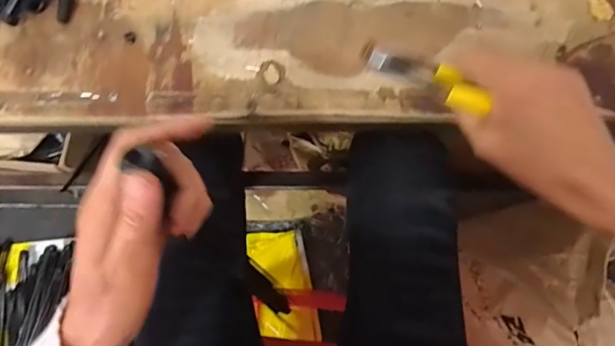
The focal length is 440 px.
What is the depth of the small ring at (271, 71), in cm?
41.1
